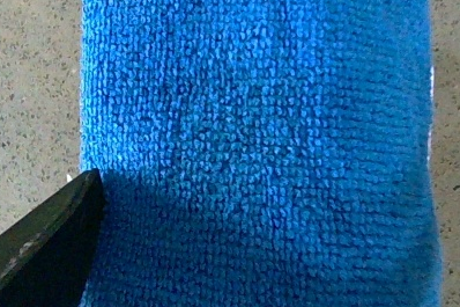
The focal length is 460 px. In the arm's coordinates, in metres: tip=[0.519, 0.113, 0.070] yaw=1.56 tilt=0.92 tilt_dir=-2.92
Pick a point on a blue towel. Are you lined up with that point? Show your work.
Blue towel: at (253, 96)
Spot straight below the gripper: (281, 189)
Error right in the picture ~ -0.002 m
Error up in the picture ~ 0.015 m
Picture right, in the arm's axes = (cos(yaw), sin(yaw)) = (cos(1.56), sin(1.56)) = (0.011, 1.000)
Picture up, in the arm's axes = (-sin(yaw), cos(yaw)) = (-1.000, 0.011)
Move = error right * picture right + error up * picture up = -0.002 * (0.011, 1.000) + 0.015 * (-1.000, 0.011) = (-0.015, -0.002) m
Goal = tip + move = (0.519, 0.113) + (-0.015, -0.002) = (0.504, 0.111) m
Distance to move = sqrt((-0.015)**2 + (-0.002)**2) = 0.015 m
Lined up (within 0.02 m)? 0.015 < 0.02, so yes
